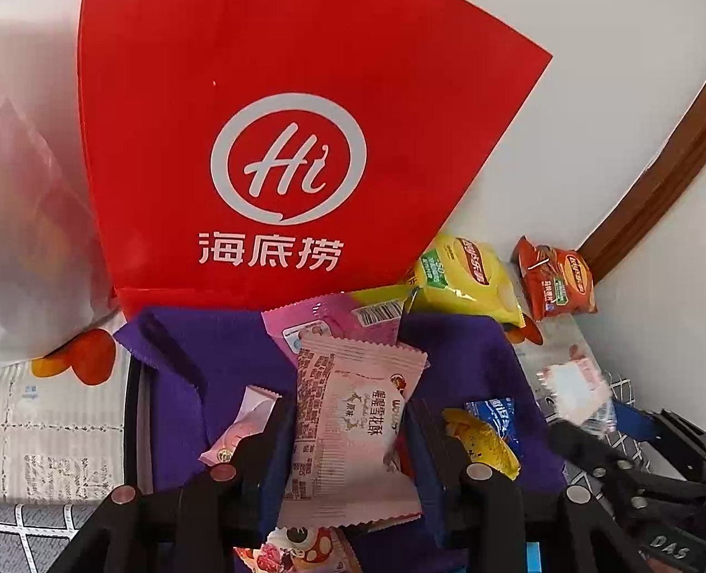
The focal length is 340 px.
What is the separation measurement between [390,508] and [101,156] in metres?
0.203

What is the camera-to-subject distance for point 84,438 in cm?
16.5

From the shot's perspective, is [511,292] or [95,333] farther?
[511,292]

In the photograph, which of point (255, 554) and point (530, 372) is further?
point (530, 372)

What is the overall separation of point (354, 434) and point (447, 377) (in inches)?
8.61

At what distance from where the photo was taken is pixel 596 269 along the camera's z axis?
0.525m

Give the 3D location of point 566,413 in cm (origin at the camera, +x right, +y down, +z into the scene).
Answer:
(11.5, 6.5, 14.7)

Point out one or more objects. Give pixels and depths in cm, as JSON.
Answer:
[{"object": "purple cloth", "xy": [222, 367], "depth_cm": 23.5}, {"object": "pale pink sealed snack packet", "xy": [350, 435], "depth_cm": 10.1}]

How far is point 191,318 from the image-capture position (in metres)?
0.225

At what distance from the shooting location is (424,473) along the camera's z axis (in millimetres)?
81

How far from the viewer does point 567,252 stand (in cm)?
48.3

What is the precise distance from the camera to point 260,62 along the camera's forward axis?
0.123m

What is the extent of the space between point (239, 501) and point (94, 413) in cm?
19.8

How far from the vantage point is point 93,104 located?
106 mm

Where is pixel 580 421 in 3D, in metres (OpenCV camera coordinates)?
(0.126, 0.070, 0.146)

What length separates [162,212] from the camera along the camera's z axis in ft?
0.558

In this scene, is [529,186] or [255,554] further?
[529,186]

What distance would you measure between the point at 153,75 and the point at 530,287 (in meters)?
0.483
